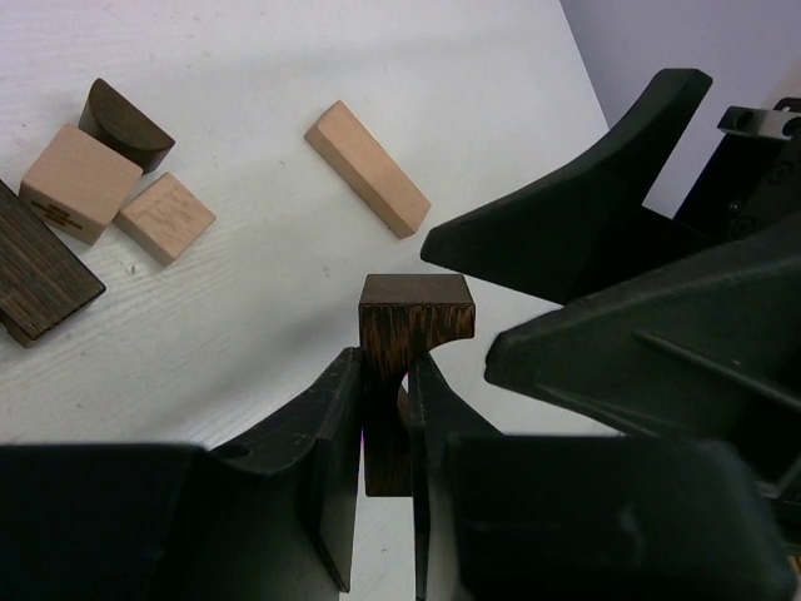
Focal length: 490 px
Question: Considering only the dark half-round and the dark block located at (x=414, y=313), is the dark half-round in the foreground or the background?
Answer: The background.

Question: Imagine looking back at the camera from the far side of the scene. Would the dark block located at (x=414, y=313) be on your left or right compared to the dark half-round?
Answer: Left.

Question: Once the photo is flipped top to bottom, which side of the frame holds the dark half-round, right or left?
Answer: Left.

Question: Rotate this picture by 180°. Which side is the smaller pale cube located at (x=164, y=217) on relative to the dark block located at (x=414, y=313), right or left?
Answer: Right.

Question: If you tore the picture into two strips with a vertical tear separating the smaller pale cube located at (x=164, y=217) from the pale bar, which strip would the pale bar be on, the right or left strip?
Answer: Right.

